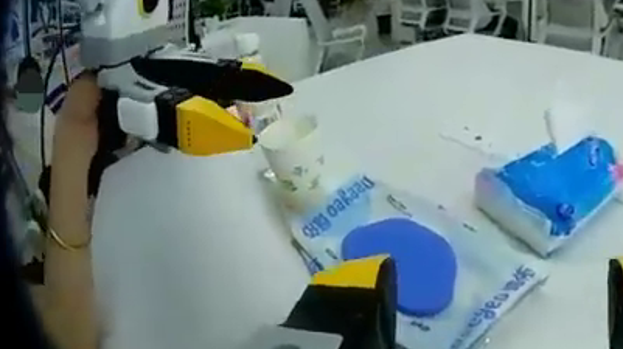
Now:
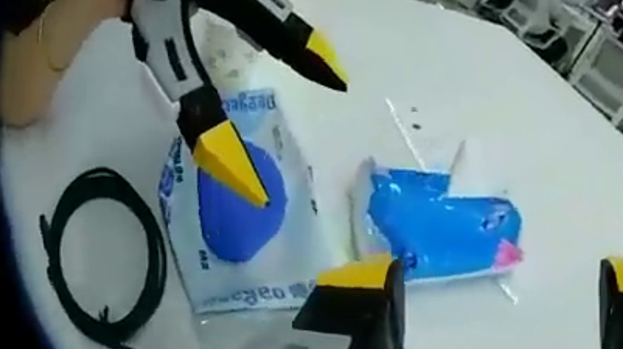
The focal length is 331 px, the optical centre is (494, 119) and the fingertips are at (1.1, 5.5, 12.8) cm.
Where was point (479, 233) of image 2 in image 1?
[591, 170]
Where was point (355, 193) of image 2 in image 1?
[482, 203]
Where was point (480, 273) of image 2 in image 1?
[608, 198]
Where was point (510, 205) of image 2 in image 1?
[597, 138]
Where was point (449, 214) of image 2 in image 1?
[569, 165]
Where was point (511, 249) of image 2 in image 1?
[618, 167]
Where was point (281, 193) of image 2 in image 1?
[435, 236]
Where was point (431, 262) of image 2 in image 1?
[580, 205]
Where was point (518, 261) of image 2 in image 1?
out of view
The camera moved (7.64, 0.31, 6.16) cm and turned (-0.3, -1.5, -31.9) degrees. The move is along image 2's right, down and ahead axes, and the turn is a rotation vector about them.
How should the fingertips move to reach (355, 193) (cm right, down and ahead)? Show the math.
Same point in image 1: (482, 203)
Lens distortion: too large to triangulate
Depth ≈ 26.3 cm
Right of the camera ≈ -12.1 cm
Down from the camera ≈ 6.4 cm
Offset = (right, down, depth) - fingertips = (-12.1, 6.4, 26.3) - (1.1, 5.5, 12.8) = (-13.2, 0.9, 13.5) cm
Between the fingers? no
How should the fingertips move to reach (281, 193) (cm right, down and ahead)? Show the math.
Same point in image 1: (435, 236)
Lens distortion: too large to triangulate
Depth ≈ 21.5 cm
Right of the camera ≈ -16.6 cm
Down from the camera ≈ 5.8 cm
Offset = (right, down, depth) - fingertips = (-16.6, 5.8, 21.5) - (1.1, 5.5, 12.8) = (-17.7, 0.3, 8.7) cm
Between the fingers? no
